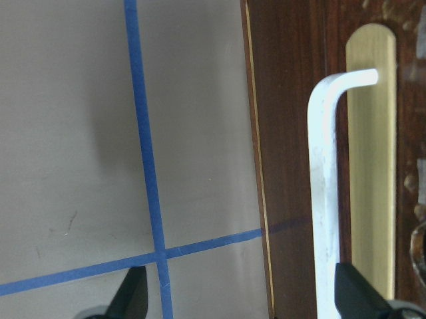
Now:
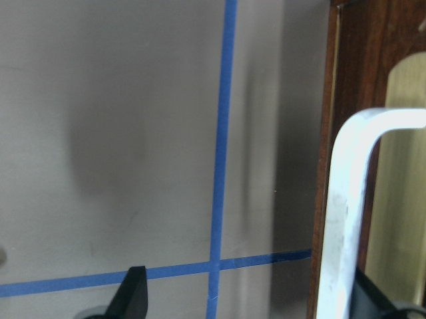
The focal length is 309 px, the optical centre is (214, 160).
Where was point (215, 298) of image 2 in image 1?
[168, 284]
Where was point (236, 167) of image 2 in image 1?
[165, 162]
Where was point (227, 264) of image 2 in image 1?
[174, 253]
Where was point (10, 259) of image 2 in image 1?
out of view
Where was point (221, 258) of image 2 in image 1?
[166, 247]
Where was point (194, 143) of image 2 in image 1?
[119, 146]
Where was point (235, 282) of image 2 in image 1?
[185, 268]
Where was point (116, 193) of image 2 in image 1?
[51, 200]
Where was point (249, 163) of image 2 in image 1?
[178, 157]
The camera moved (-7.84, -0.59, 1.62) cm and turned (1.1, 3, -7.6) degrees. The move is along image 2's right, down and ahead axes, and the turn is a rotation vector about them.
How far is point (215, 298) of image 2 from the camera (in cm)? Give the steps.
Match in image 1: (168, 284)
Lens distortion: small
Corrected for the turn = (168, 284) rotated by (-1.1, -3, 7.6) degrees = (134, 284)
Disparity in x = 134 - 215 = -81 px
Pixels from centre = 134 - 214 = -80 px
Depth = (focal length * move right - pixels from centre * move ahead) / disparity = (309 * (-7.84) - (-80) * 1.62) / (-81) = (-2422.56 - (-129.6)) / (-81) = -2292.96 / (-81) = 28.3 cm
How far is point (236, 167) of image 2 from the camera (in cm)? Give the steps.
Match in image 1: (165, 162)
Lens distortion: small
Corrected for the turn = (165, 162) rotated by (-1.1, -3, 7.6) degrees = (148, 160)
Disparity in x = 148 - 236 = -88 px
Pixels from centre = 148 - 214 = -66 px
Depth = (focal length * move right - pixels from centre * move ahead) / disparity = (309 * (-7.84) - (-66) * 1.62) / (-88) = (-2422.56 - (-106.92)) / (-88) = -2315.64 / (-88) = 26.3 cm
